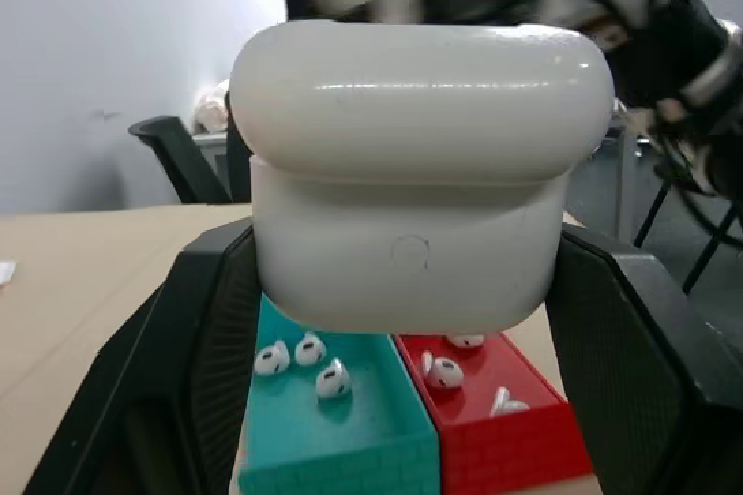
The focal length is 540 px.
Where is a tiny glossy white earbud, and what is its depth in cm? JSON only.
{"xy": [333, 381], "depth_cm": 30.8}
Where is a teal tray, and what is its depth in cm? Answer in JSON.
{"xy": [352, 460], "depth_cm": 21.1}
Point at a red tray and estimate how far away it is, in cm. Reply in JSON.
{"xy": [526, 449], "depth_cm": 22.7}
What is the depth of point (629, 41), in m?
0.261
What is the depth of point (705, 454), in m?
0.061
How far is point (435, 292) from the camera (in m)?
0.087
